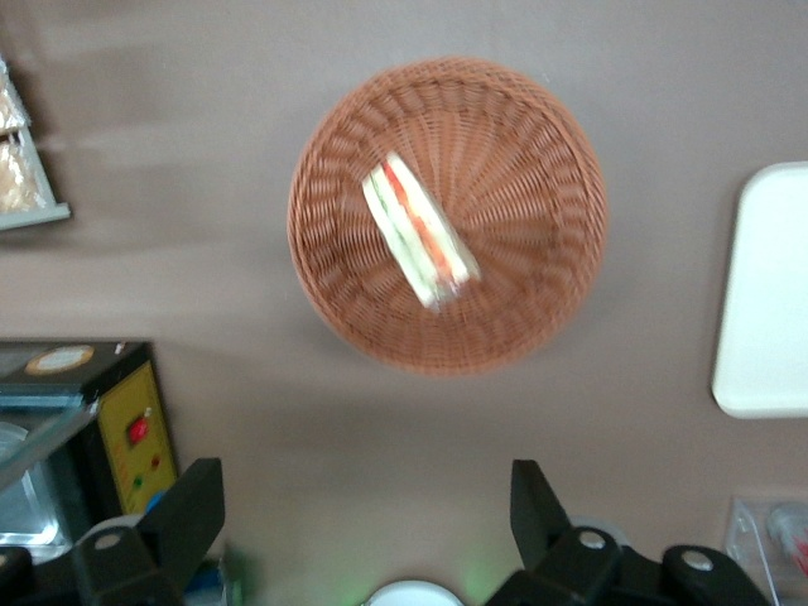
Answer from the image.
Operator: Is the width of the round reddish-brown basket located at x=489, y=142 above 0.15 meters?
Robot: yes
